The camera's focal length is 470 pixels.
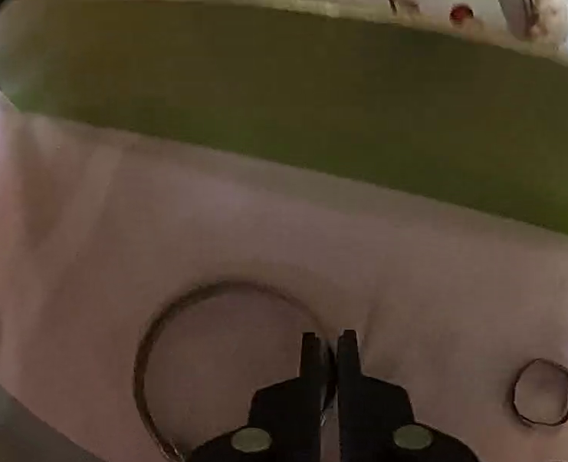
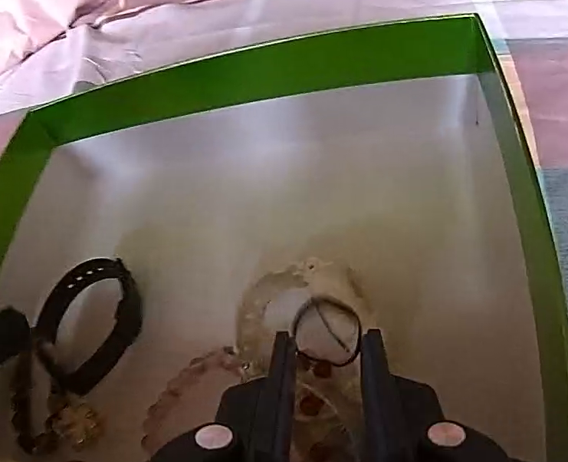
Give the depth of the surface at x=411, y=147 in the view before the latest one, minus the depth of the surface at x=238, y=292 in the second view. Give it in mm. -111 mm
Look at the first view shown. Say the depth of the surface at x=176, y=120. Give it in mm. 150 mm
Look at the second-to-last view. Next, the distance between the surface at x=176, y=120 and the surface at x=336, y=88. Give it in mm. 65 mm
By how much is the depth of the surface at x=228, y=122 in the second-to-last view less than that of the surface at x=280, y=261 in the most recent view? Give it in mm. 93 mm
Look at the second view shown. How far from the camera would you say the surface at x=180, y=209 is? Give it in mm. 275 mm
